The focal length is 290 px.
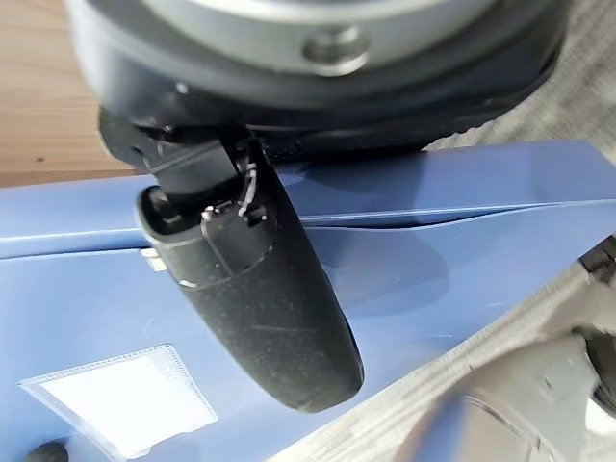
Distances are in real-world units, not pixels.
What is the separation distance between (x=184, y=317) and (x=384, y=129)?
0.081 m

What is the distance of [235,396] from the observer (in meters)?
0.148

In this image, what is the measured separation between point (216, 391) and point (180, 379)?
0.084ft

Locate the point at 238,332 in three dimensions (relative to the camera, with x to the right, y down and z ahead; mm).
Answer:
(-14, 19, 60)

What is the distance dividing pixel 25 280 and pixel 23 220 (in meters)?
0.017

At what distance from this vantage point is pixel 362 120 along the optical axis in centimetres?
6.1

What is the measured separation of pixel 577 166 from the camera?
0.091 m

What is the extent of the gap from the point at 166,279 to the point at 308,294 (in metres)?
0.046

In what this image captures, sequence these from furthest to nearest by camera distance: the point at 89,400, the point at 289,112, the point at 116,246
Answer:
the point at 89,400 → the point at 116,246 → the point at 289,112

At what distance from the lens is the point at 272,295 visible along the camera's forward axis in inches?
2.21

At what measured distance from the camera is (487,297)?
14.1 centimetres

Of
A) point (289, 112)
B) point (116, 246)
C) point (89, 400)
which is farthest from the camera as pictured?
point (89, 400)

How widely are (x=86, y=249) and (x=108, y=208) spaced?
0.047ft

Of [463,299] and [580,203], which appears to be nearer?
[580,203]

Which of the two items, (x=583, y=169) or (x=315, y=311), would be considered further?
(x=583, y=169)

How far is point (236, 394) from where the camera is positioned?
0.147m

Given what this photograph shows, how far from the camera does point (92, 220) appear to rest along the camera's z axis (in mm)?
75

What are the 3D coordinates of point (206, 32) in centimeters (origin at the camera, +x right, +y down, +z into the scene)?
(-1.3, -2.7, 3.8)

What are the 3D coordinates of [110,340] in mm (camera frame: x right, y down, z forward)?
(-66, 33, 97)

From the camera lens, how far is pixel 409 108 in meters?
0.061

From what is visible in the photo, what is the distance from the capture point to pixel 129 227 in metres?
0.075

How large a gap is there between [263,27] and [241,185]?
2.3cm

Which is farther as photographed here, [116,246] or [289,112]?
[116,246]
